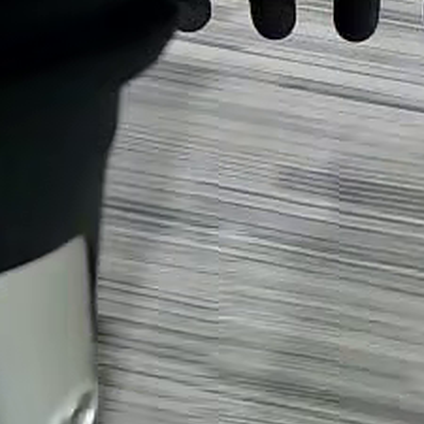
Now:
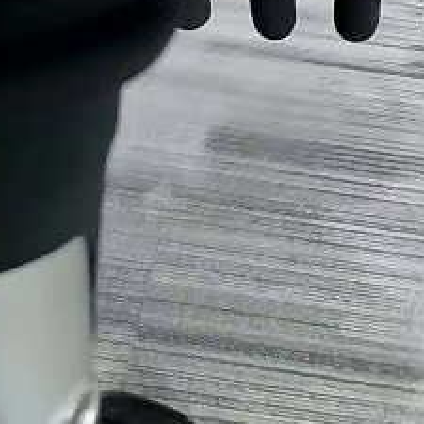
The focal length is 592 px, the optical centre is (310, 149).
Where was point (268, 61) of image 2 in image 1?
[338, 101]
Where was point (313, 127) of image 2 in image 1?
[388, 172]
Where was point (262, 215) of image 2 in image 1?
[334, 258]
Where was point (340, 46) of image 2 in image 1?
[415, 92]
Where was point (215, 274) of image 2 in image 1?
[288, 317]
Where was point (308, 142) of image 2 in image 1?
[383, 187]
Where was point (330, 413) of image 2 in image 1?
out of view
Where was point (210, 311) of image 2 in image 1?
[282, 356]
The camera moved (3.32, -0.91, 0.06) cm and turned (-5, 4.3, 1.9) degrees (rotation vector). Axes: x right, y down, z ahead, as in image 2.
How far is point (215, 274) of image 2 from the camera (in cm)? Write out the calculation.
In image 1: (288, 317)
Lens distortion: small
Without the rotation = (288, 317) rotated by (5, -4.3, -1.9) degrees = (249, 264)
Shift in x = 249 - 215 = 34 px
Pixels from centre = 249 - 310 = -61 px
Depth = (focal length × move right - pixels from centre × move ahead) / shift = (592 × 3.32 - (-61) × 0.06) / 34 = (1965.44 - (-3.66)) / 34 = 1969.1 / 34 = 57.9 cm
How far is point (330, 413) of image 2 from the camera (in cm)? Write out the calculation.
In image 1: out of view, so can't triangulate
Depth ≈ 54.1 cm
